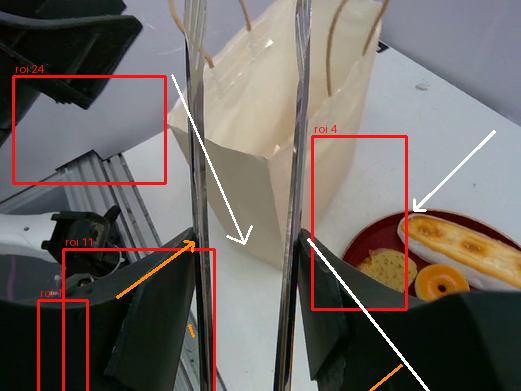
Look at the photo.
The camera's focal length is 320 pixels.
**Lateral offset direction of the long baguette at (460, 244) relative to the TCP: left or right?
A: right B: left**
A

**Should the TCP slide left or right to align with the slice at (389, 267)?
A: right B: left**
A

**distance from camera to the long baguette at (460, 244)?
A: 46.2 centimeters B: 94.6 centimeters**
A

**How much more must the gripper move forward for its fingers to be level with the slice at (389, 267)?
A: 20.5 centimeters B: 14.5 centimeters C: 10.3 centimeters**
B

